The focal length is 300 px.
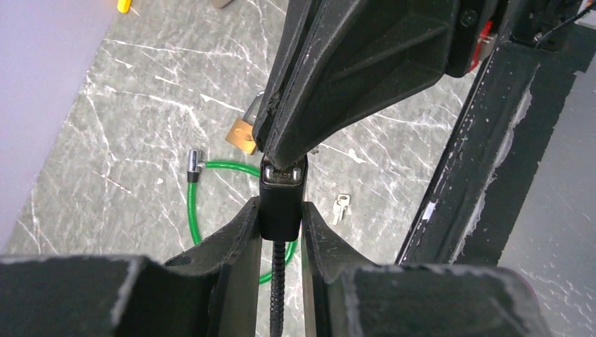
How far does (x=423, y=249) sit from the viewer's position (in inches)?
18.02

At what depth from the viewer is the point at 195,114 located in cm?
56.7

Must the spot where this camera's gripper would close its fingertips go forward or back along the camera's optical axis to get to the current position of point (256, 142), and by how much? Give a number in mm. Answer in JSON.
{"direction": "back", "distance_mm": 30}

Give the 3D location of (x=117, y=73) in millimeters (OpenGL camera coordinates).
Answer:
(-369, 199, -617)

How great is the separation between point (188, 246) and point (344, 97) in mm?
503

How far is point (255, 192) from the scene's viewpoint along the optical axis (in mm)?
525

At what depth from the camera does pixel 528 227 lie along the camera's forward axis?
0.430 meters

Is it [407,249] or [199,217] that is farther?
[199,217]

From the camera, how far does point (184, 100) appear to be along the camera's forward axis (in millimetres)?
576

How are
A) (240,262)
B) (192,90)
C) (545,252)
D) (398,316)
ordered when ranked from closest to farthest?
(398,316) < (240,262) < (545,252) < (192,90)

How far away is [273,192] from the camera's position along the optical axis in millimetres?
121

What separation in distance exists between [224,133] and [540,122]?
19.80 inches

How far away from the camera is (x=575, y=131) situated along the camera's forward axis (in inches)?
17.02

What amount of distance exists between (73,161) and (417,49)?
70.7 cm

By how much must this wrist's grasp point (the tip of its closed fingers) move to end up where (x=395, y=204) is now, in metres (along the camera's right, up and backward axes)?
(0.160, -0.036, -0.326)

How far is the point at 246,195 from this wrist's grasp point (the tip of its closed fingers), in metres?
0.388

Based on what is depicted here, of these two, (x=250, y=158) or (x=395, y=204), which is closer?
(x=395, y=204)

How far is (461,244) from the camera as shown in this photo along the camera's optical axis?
445mm

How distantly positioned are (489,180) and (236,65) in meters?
0.465

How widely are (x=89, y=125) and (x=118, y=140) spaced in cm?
8.1

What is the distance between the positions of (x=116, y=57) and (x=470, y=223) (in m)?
0.727

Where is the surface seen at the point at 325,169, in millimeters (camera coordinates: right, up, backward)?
(47, 1, -504)

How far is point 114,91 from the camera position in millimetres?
613

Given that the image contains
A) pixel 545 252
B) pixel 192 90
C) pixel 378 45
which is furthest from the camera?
pixel 192 90

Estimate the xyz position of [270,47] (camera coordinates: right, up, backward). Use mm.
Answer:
(-48, 225, -552)

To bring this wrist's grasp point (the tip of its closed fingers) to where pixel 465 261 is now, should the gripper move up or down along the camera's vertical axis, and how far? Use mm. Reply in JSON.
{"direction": "down", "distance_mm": 116}

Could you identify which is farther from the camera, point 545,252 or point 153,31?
point 153,31
